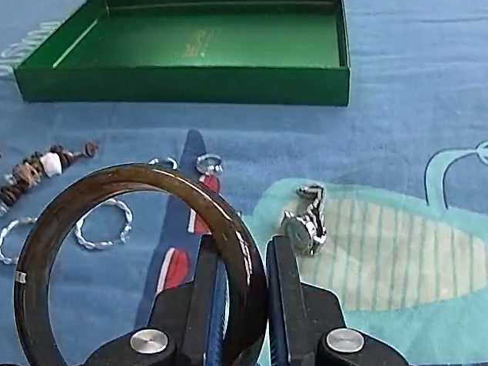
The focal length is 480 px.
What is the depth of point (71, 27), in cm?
50.1
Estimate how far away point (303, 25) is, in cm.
50.4
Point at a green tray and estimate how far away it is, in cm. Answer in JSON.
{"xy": [167, 41], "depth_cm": 49.3}
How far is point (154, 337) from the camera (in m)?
0.075
